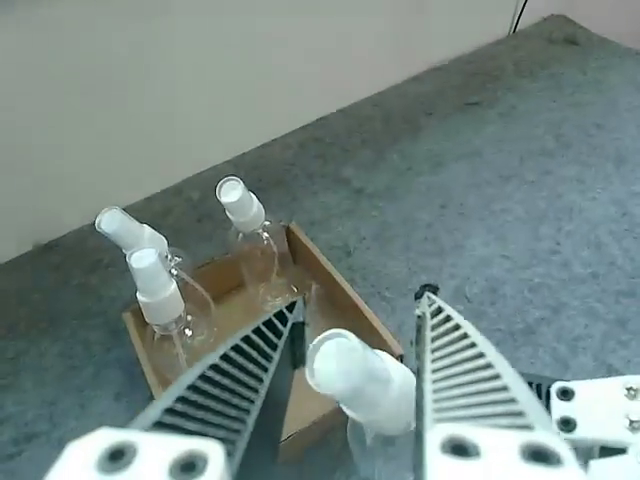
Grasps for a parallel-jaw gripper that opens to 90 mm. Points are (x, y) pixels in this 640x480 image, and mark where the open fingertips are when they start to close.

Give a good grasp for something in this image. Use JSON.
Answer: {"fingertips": [[205, 214], [286, 205]]}

